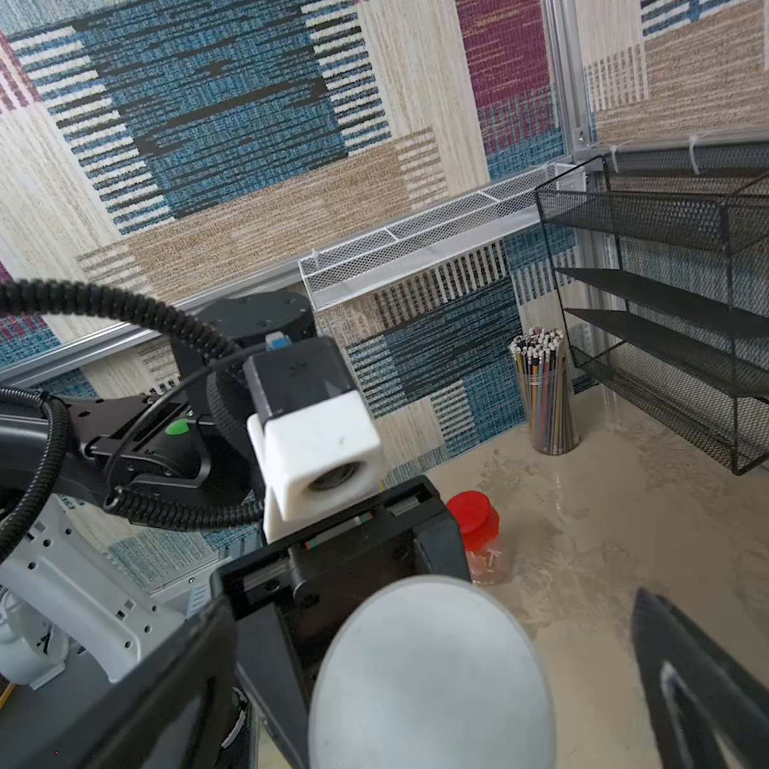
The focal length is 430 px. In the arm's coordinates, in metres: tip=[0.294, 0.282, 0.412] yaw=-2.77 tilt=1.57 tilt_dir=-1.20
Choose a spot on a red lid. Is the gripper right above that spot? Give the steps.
Red lid: at (474, 517)
Going straight down, the gripper lands at: (450, 654)
Gap right in the picture ~ -0.037 m (as if seen from straight overhead; perspective puts the point's pixel right of the landing spot)
Gap up in the picture ~ 0.342 m
Picture right, in the arm's axes = (cos(yaw), sin(yaw)) = (cos(-2.77), sin(-2.77)) = (-0.932, -0.363)
Picture up, in the arm's axes = (-sin(yaw), cos(yaw)) = (0.363, -0.932)
Move = gap right * picture right + gap up * picture up = -0.037 * (-0.932, -0.363) + 0.342 * (0.363, -0.932) = (0.159, -0.305) m
Goal = tip + move = (0.294, 0.282) + (0.159, -0.305) = (0.453, -0.023) m
Distance to move = sqrt(0.159**2 + (-0.305)**2) = 0.344 m
Lined up (within 0.02 m)? 0.344 >= 0.02, so no
